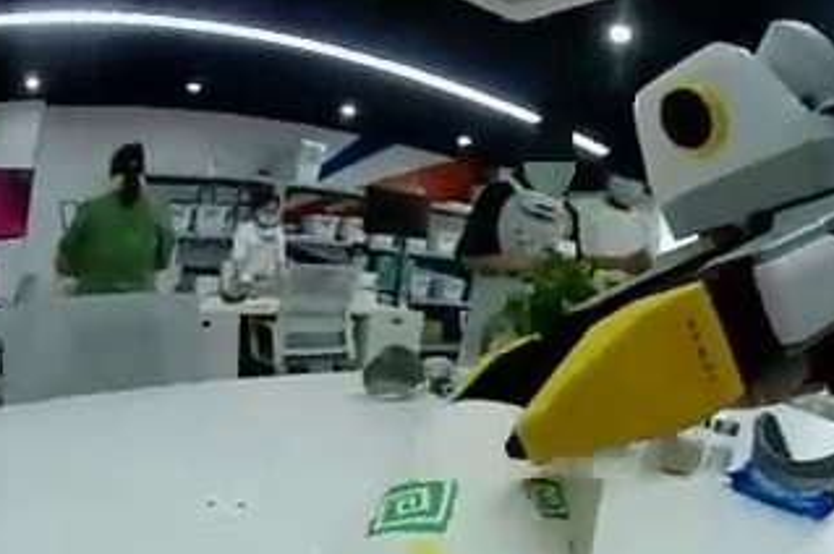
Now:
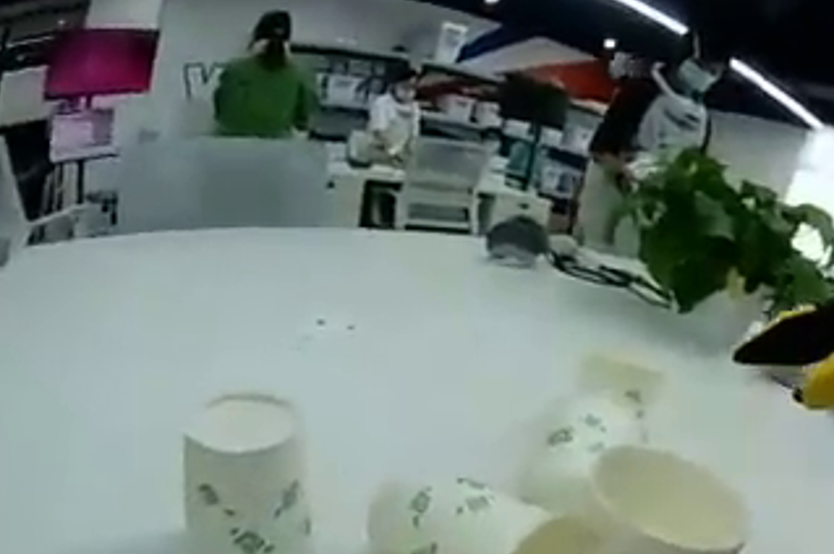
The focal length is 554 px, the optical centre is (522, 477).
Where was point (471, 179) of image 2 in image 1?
[343, 301]
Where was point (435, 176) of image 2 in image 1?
[308, 302]
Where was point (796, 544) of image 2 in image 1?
out of view
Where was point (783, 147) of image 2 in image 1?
[641, 216]
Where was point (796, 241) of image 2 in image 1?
hidden
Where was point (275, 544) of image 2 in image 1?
out of view
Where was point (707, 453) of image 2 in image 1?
out of view
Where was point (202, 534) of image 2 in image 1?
out of view
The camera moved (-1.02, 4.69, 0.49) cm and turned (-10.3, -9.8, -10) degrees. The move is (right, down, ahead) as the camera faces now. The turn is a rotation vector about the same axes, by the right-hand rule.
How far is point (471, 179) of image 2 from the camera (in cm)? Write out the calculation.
In image 1: (343, 301)
Lens distortion: too large to triangulate
Depth ≈ 283.5 cm
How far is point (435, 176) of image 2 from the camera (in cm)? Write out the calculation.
In image 1: (308, 302)
Lens distortion: too large to triangulate
Depth ≈ 271.6 cm
